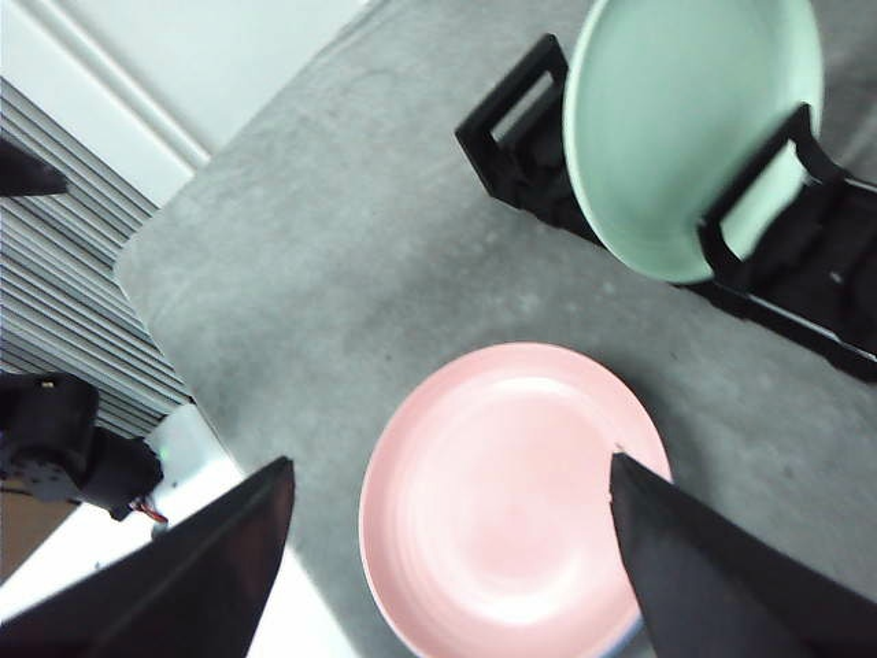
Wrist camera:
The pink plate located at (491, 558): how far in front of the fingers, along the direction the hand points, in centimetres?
Approx. 20.0 centimetres.
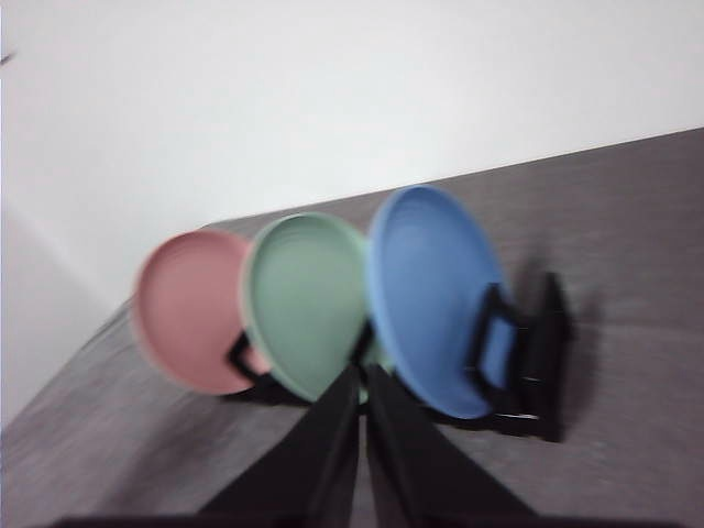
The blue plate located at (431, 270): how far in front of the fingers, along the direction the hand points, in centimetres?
Approx. 31.2 centimetres.
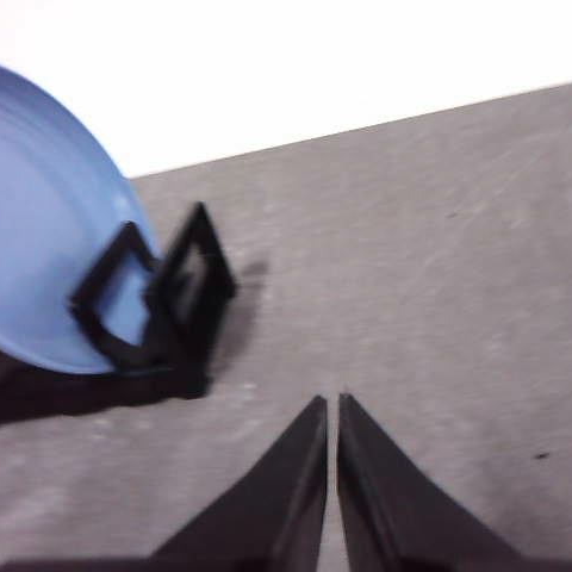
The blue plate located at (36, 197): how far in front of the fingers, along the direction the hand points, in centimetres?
Approx. 24.7 centimetres.
